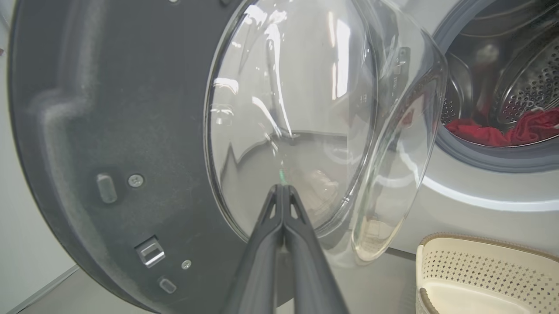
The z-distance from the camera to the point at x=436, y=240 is 49.0 cm.
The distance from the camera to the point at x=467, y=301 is 45.4 cm.
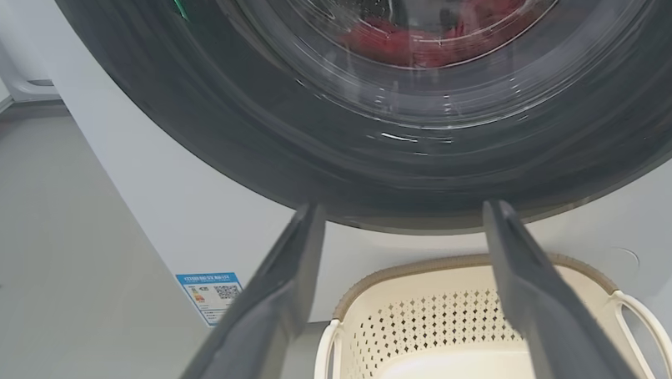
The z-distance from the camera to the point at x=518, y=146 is 30.3 cm.
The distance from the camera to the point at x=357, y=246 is 41.9 cm.
